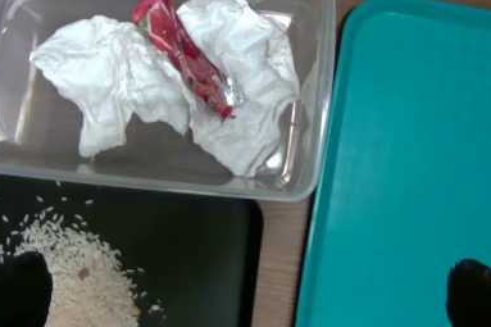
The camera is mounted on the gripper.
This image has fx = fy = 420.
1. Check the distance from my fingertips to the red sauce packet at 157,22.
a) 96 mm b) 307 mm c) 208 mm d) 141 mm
b) 307 mm
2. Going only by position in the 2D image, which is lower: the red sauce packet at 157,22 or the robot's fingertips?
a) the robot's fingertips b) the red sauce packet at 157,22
a) the robot's fingertips
